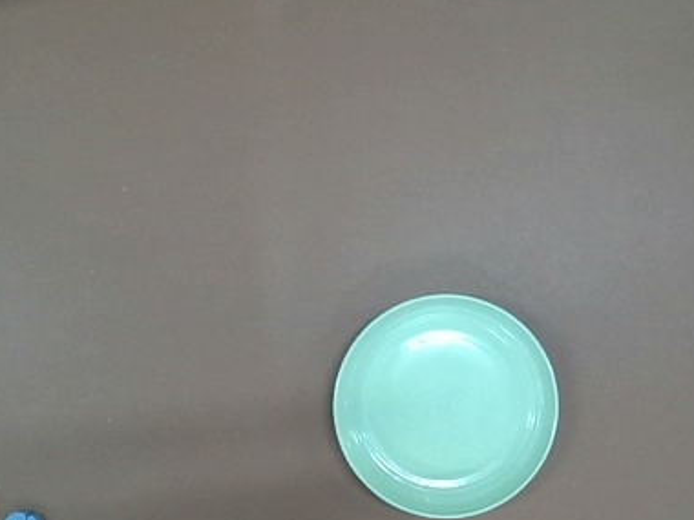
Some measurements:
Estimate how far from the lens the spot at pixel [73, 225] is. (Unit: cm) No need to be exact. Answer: 67 cm
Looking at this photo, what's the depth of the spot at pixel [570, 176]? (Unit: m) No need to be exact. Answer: 0.64 m
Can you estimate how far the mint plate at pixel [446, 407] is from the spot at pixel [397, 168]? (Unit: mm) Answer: 221 mm
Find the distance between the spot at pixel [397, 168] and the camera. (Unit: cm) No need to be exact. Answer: 65 cm
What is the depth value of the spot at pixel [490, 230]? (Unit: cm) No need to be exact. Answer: 64 cm
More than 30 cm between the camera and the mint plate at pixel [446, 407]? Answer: Yes
